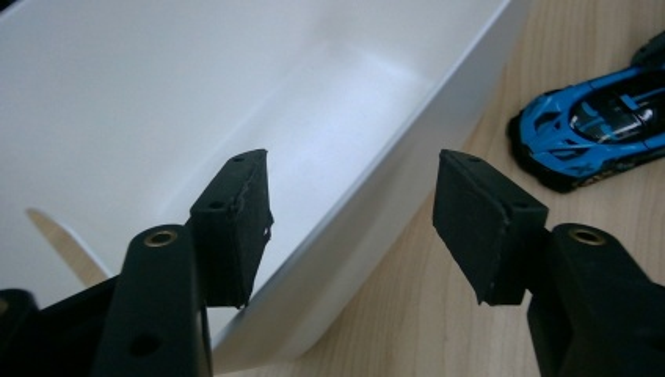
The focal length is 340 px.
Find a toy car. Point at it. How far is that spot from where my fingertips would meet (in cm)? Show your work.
Where the fingertips would meet: pixel (363, 208), depth ≈ 11.2 cm
Toy car: pixel (587, 132), depth ≈ 21.7 cm
Forward = object depth - fingertip depth = 21.7 - 11.2 = 10.5 cm
Right of the fingertips ≈ 15.5 cm
Down from the fingertips ≈ -4.2 cm
Straight-line distance = sqrt(forward^2 + right^2 + down^2) = sqrt(10.5^2 + 15.5^2 + (-4.2)^2) = 19.2 cm
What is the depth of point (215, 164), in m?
0.262
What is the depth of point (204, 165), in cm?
26.4
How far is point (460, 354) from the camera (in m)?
0.195
